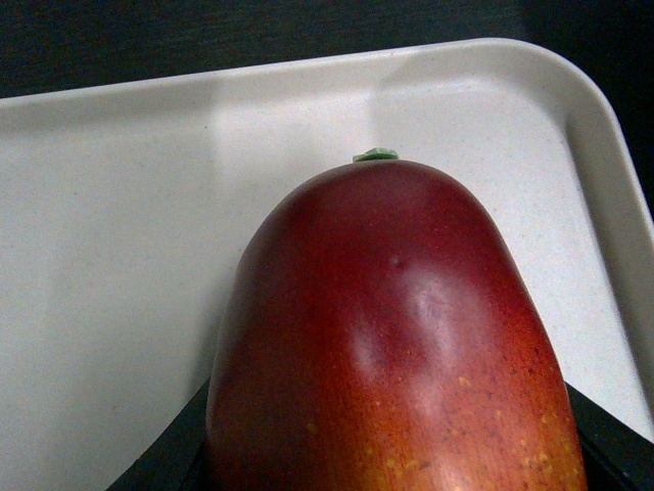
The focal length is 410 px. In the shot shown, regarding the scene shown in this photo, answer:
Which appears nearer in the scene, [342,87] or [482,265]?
[482,265]

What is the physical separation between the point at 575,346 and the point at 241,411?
9.1 centimetres

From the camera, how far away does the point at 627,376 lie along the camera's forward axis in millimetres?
106

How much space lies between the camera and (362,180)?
0.074 meters

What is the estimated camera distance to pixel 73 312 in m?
0.116

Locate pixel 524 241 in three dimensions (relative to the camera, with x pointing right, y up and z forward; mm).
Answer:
(53, 4, 116)

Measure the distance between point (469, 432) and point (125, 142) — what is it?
125mm

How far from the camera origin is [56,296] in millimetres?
117

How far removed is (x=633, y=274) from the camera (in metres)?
0.107

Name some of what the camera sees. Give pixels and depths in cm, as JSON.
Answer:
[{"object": "dark red mango", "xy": [393, 339], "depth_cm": 6.0}]

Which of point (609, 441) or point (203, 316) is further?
point (203, 316)

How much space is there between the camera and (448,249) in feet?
0.217

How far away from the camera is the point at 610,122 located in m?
0.110

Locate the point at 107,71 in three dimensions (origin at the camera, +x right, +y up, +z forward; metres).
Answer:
(-0.074, 0.059, 0.131)

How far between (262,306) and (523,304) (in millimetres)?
42

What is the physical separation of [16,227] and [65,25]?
0.072 metres

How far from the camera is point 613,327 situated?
0.109 meters

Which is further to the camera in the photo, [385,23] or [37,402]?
[385,23]
